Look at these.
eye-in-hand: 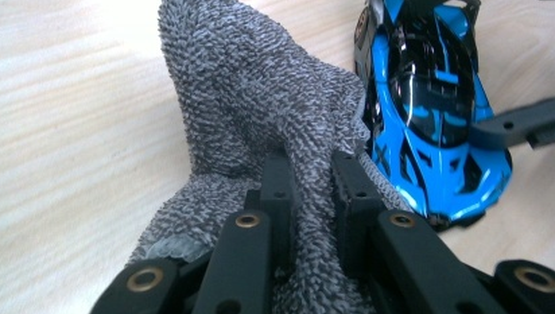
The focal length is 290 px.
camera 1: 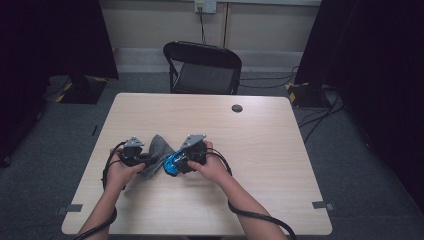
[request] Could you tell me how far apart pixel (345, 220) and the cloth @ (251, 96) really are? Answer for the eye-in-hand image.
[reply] roughly 4.8 cm
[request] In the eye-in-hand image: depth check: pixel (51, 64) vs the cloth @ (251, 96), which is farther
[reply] pixel (51, 64)
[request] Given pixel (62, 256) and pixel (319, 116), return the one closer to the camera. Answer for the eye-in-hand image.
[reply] pixel (319, 116)
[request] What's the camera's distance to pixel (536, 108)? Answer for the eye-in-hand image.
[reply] roughly 10.8 cm
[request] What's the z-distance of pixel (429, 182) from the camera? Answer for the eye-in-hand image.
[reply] roughly 12.3 cm
